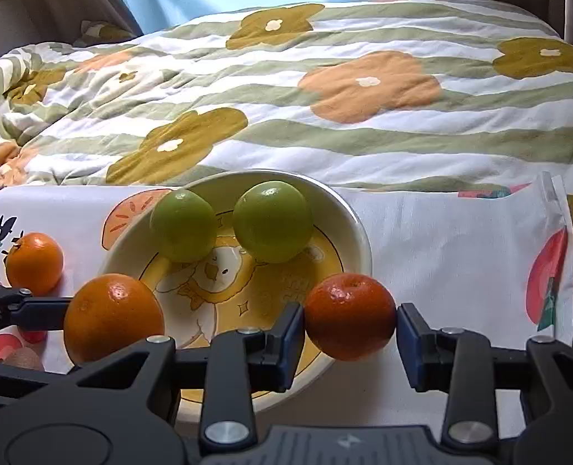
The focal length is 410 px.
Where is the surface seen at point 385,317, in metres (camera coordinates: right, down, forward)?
(0.033, 0.029, 0.134)

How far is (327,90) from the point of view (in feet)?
2.593

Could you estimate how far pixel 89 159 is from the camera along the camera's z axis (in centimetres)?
87.4

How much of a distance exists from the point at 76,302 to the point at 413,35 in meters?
0.952

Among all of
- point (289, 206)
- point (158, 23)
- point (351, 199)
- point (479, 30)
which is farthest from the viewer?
point (158, 23)

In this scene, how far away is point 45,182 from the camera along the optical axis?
0.880m

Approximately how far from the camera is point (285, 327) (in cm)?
12.4

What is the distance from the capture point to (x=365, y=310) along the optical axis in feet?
0.437

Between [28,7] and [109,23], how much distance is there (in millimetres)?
432

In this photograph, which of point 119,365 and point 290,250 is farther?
point 290,250

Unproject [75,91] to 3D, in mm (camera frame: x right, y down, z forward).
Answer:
(-669, -420, 1117)

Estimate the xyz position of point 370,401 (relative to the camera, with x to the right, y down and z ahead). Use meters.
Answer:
(0.046, 0.098, 0.221)

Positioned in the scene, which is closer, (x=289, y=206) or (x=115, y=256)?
(x=289, y=206)

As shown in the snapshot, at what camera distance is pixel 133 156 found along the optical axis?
81.6 centimetres

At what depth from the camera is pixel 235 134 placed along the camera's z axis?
29.60 inches

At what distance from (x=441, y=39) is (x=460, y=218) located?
0.751 m

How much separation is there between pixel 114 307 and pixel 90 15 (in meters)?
1.897

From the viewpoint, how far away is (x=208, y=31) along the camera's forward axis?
3.886ft

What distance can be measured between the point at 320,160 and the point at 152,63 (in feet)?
2.475

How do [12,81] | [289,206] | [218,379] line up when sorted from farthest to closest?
[12,81], [289,206], [218,379]

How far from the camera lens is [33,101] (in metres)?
1.117

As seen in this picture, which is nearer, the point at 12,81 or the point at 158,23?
the point at 12,81

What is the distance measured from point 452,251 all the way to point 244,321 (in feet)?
0.496
